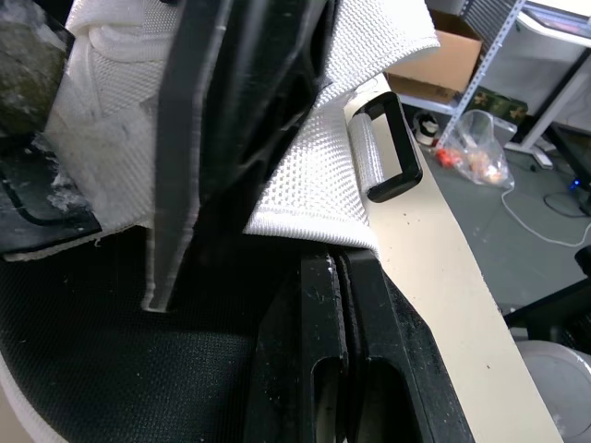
Operator: From this vantage point, how far off is the spot at pixel (x=110, y=211) in mm?
Robot: 69
Operator: Where along the depth axis is the spot at pixel (x=404, y=225), counting from the camera in mm?
Robot: 158
Operator: Can you tell how far the spot at pixel (x=82, y=69) is from the camera in mm?
Robot: 85
Operator: I need to know which of the spot at pixel (x=366, y=281) and the spot at pixel (x=523, y=23) is farther from the camera.
Robot: spot at pixel (x=523, y=23)
Operator: What's the depth to the spot at pixel (x=95, y=348) in mm?
Robot: 81
Operator: Looking at this photo, what's the depth of the spot at pixel (x=498, y=375) in mm?
Robot: 117
